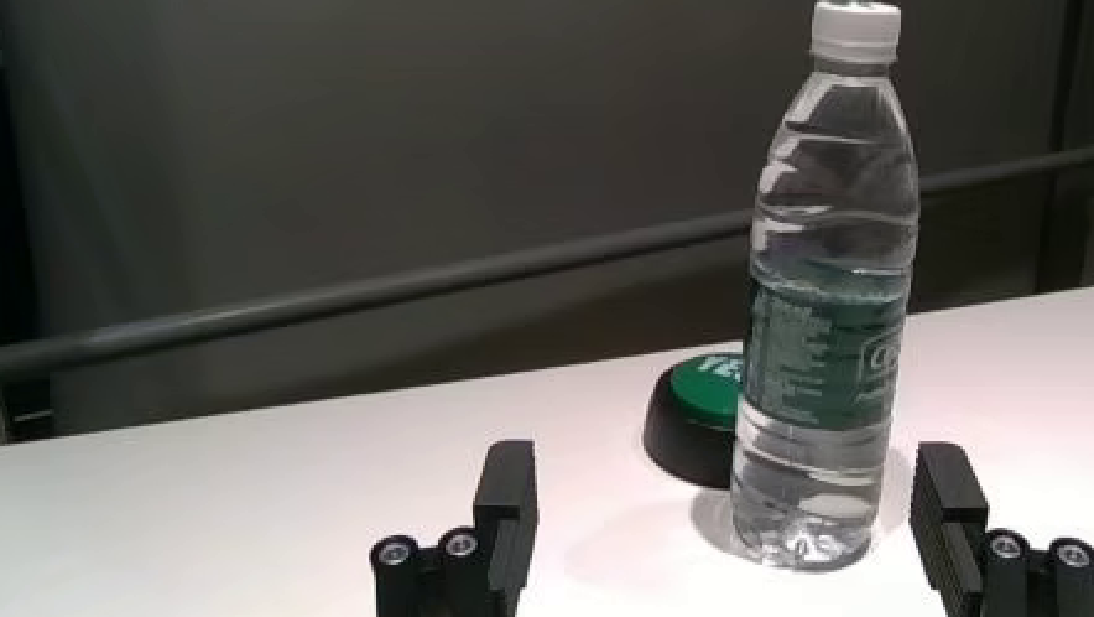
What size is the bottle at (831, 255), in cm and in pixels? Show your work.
Actual size ≈ 22.4 cm
Edges: (790, 565), (865, 2)
Apparent size = sqrt((865 - 790)^2 + (565 - 2)^2) = 568 px
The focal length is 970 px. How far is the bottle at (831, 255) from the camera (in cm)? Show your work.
Distance from the camera = focal length * actual size / apparent size = 970 * 22.4 / 568 = 38.3 cm
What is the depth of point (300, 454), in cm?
45.8
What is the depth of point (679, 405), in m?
0.457
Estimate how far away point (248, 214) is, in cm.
85.4
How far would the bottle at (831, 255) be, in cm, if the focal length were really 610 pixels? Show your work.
Distance from the camera = focal length * actual size / apparent size = 610 * 22.4 / 568 = 24.1 cm
